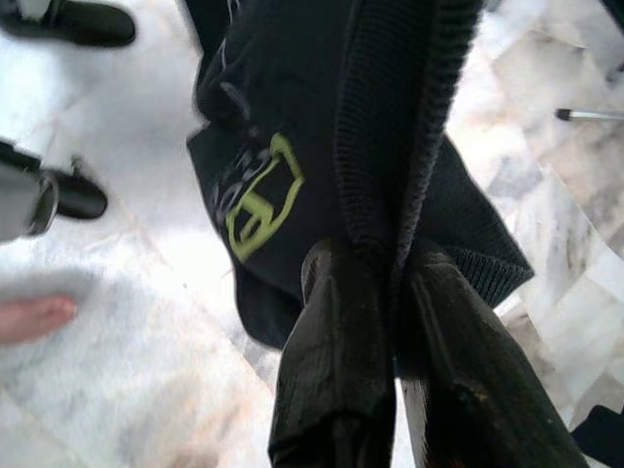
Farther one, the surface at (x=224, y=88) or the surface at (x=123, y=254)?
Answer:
The surface at (x=123, y=254)
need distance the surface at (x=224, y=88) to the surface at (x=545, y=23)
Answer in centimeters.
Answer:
113.8 cm
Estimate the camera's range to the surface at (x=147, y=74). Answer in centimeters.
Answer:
69.9 cm
